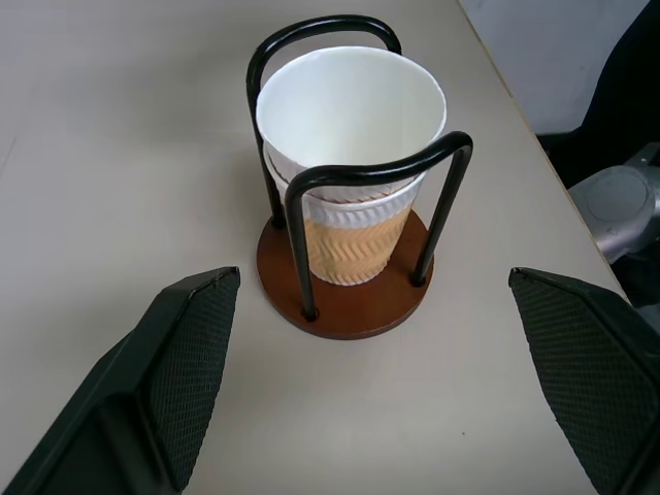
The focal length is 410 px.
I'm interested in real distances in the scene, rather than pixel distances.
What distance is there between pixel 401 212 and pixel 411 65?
5.9 centimetres

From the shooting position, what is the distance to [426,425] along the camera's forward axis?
19.0 centimetres

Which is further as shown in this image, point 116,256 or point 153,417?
point 116,256

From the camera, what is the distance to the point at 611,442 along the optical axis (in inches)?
2.64

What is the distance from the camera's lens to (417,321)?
21.5 centimetres

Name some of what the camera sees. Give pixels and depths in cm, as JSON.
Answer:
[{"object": "holder", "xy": [351, 300], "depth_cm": 21.3}]

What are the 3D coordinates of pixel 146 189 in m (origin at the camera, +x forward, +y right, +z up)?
(0.263, -0.118, 0.039)

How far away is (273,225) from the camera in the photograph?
0.234 m

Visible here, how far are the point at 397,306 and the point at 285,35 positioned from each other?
0.137 m

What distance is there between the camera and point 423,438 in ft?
0.614

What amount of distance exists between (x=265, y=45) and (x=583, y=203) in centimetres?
39.1

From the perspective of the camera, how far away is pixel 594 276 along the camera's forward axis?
9.10 inches

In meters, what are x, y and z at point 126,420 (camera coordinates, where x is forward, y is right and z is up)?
(0.059, -0.030, -0.025)

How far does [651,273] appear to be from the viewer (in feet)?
1.416

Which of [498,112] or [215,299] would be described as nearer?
[215,299]

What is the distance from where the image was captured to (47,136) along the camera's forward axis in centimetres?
29.5

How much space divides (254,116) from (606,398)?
6.09 inches

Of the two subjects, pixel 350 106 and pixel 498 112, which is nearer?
pixel 350 106
